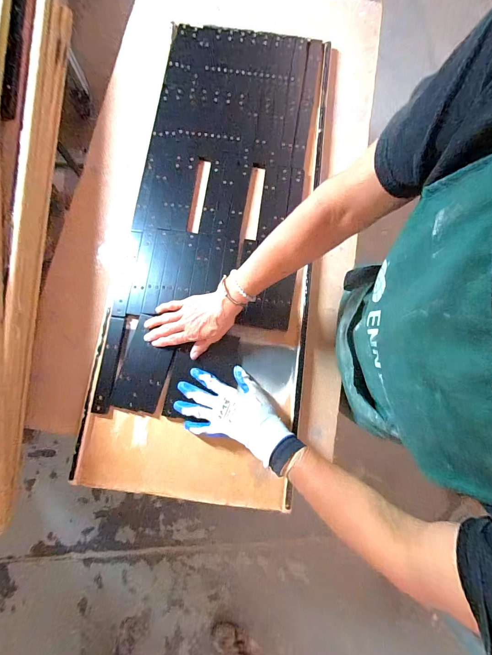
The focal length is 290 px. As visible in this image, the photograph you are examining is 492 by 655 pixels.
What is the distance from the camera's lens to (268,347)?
1.896 feet

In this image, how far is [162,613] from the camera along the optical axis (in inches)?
48.36

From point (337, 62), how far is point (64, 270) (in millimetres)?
867

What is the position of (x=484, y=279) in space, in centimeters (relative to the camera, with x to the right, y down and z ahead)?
(15.1, -3.1, 18.1)

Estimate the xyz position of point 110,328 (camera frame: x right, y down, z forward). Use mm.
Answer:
(-274, 1, 574)

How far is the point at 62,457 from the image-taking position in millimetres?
1323

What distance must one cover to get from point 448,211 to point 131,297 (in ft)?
1.784

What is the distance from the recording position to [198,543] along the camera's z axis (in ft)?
4.224

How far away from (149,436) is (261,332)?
295 millimetres

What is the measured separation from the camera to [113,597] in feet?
4.011

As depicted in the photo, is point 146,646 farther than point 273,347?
Yes

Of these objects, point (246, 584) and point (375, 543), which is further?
point (246, 584)

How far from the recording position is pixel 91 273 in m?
0.750

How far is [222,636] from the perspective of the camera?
1.202 meters

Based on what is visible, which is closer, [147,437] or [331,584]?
[147,437]

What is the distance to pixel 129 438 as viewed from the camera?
0.545m

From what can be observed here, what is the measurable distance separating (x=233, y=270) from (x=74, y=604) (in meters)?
1.594

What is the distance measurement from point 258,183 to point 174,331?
1.271 ft

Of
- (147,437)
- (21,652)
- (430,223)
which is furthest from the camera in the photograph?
(21,652)

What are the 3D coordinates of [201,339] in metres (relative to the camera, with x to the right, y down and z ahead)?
(-0.083, 0.022, 0.529)

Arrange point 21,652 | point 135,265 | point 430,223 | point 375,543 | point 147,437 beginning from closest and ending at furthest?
1. point 430,223
2. point 375,543
3. point 147,437
4. point 135,265
5. point 21,652

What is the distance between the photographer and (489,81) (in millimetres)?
172

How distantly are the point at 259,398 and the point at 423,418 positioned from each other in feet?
0.951
